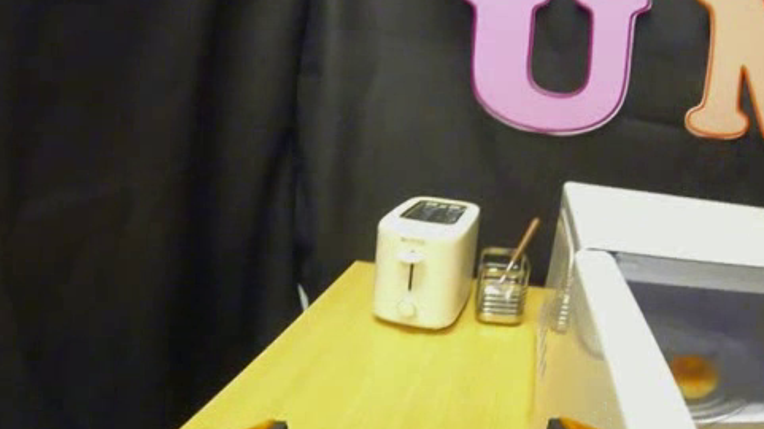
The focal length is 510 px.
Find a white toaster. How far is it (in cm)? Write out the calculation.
Position in the image: (424, 261)
Edge pixels: (375, 257), (474, 269)
Size in the image = √((474 - 375)² + (269 - 257)²) = 100 px
Physical size ≈ 13.5 cm
Distance = focal length · physical size / size in the image = 510 · 13.5 / 100 = 68.8 cm
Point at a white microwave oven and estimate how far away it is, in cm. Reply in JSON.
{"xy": [752, 261], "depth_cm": 36.2}
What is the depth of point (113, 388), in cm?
54.1
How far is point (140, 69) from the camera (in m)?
0.550
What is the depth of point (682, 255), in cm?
37.0
